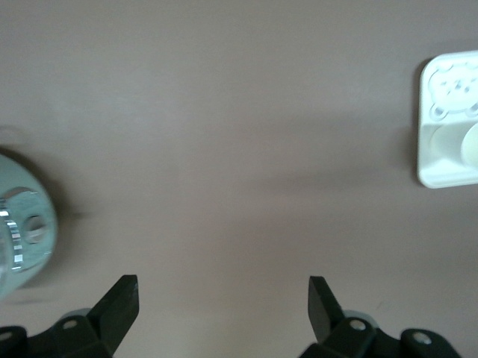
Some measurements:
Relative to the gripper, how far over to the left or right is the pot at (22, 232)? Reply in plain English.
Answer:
29.3 centimeters to the left.
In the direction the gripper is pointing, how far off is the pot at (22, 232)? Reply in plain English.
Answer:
About 23.1 centimeters, forward only.
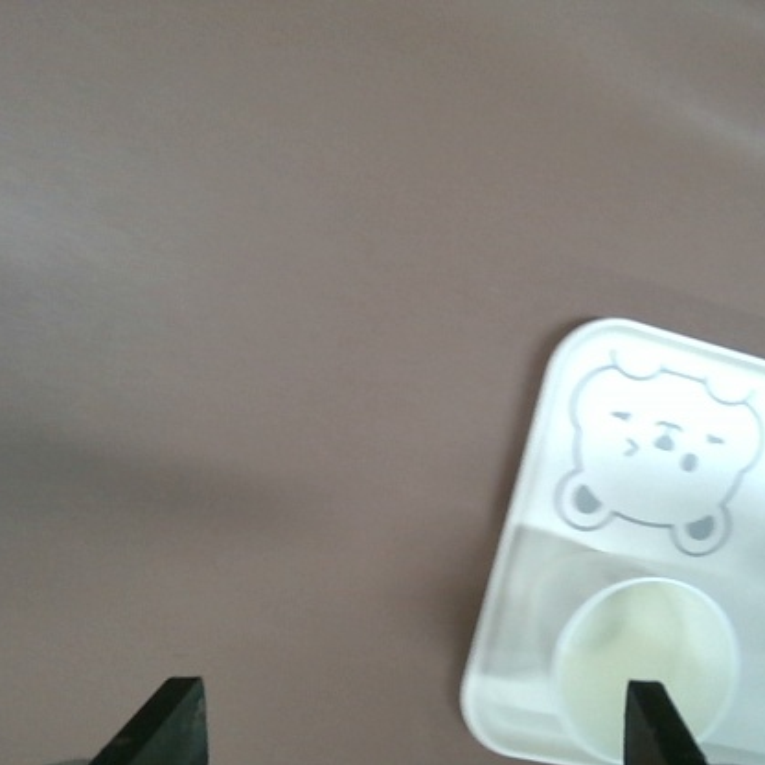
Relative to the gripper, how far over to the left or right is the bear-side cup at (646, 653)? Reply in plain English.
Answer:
10.3 centimeters to the right.
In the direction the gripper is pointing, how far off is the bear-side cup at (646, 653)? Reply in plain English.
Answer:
About 18.6 centimeters, forward only.
